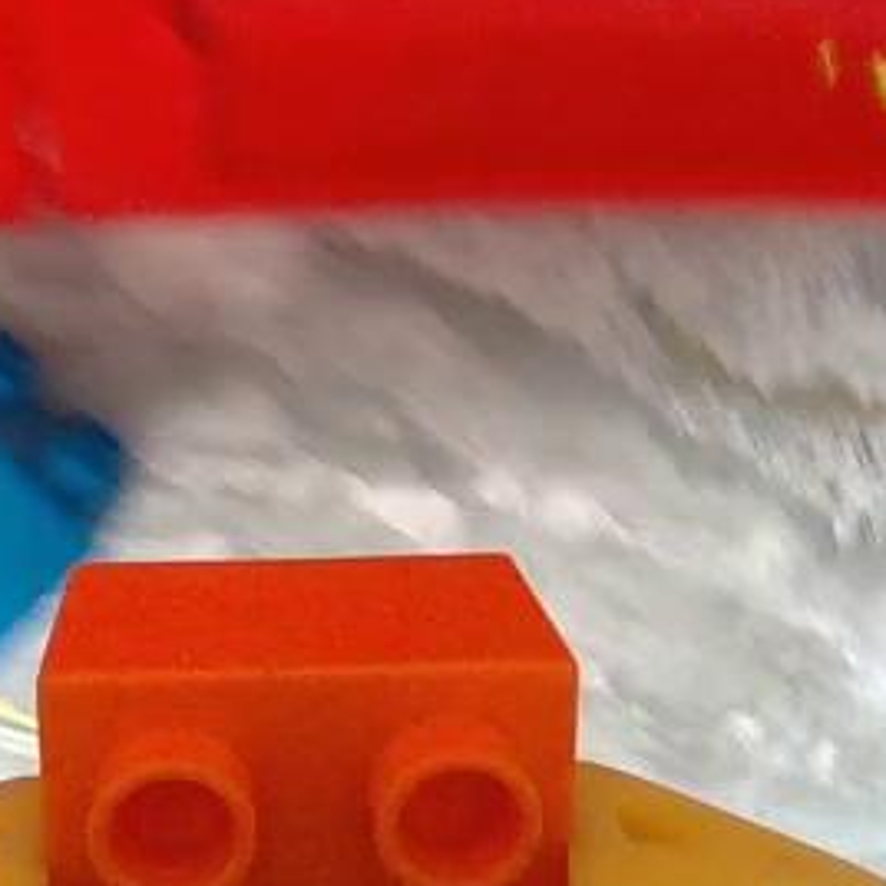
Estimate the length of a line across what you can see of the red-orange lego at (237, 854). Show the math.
Real size ≈ 2.9 cm
Opposite edges: (51, 854), (566, 854)
Apparent size = 566 - 51 = 515 px
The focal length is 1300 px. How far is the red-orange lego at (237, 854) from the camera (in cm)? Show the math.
Distance from the camera = focal length · real size / apparent size = 1300 · 2.9 / 515 = 7.3 cm
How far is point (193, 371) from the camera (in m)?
0.16
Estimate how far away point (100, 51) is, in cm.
11.0
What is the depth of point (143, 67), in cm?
11.2
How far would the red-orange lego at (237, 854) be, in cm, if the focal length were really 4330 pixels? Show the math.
Distance from the camera = focal length · real size / apparent size = 4330 · 2.9 / 515 = 24.4 cm
